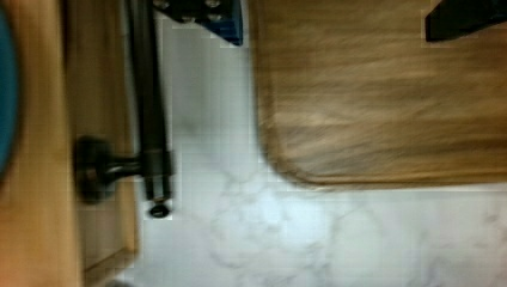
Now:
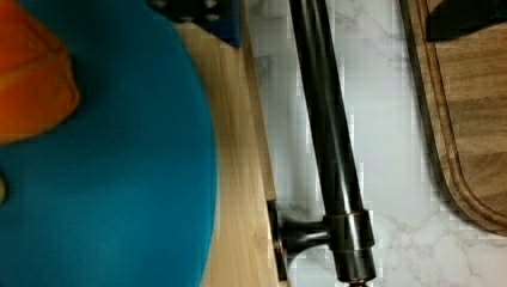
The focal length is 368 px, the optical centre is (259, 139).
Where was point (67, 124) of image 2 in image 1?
out of view
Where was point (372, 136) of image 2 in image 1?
[218, 107]
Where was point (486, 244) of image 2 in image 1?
[297, 195]
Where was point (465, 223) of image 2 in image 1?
[282, 178]
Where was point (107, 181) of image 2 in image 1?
out of view
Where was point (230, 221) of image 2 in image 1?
[42, 140]
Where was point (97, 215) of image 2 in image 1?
out of view
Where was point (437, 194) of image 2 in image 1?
[263, 155]
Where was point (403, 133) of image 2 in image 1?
[242, 105]
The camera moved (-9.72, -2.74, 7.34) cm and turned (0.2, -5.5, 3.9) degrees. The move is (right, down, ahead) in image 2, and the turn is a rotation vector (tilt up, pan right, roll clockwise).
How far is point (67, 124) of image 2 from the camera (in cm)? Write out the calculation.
In image 1: out of view, so can't triangulate
Depth by eye: about 17.1 cm
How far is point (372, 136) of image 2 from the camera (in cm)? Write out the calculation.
In image 1: (218, 107)
Lens distortion: small
Corrected for the turn = (218, 107) rotated by (-0.2, 5.5, -3.9) degrees = (251, 110)
Parallax in x = 251 - 372 = -121 px
Pixels from centre = 251 - 259 = -8 px
Depth = (focal length * move right - pixels from centre * move ahead) / parallax = (368 * (-9.72) - (-8) * 7.34) / (-121) = (-3576.96 - (-58.72)) / (-121) = -3518.24 / (-121) = 29.1 cm
